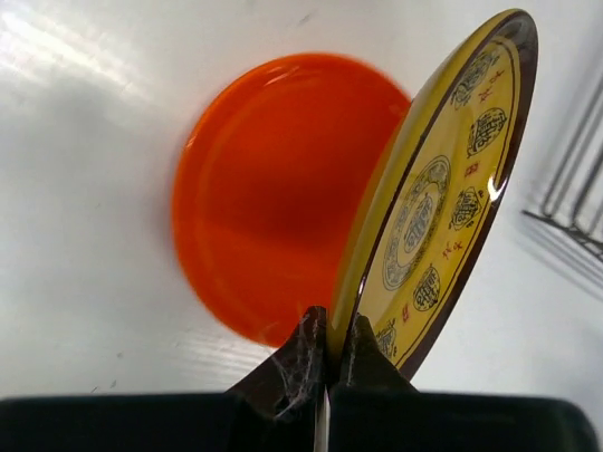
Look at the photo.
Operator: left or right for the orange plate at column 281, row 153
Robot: left
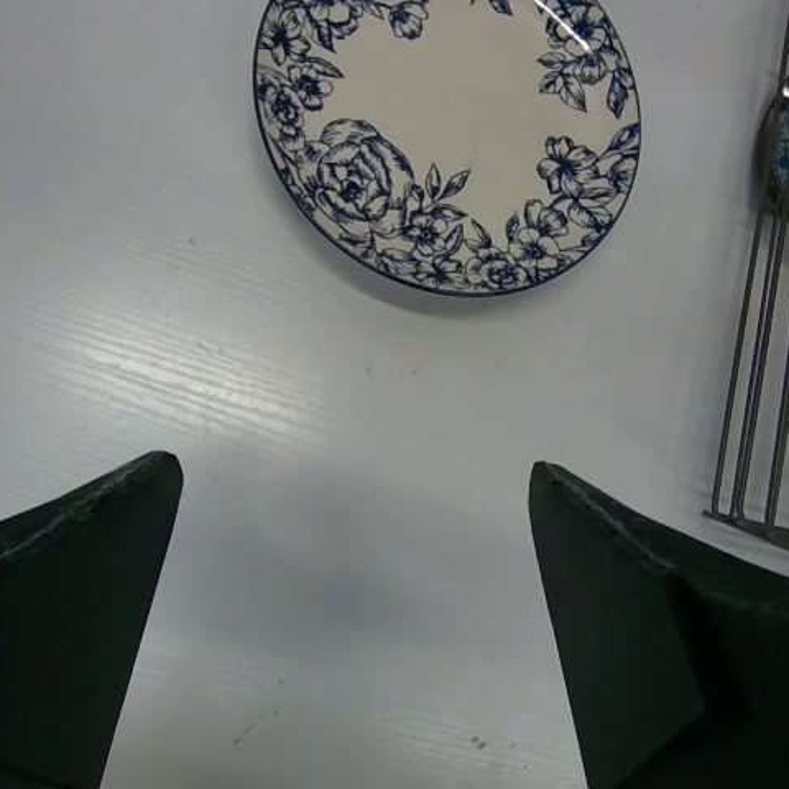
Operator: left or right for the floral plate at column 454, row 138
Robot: right
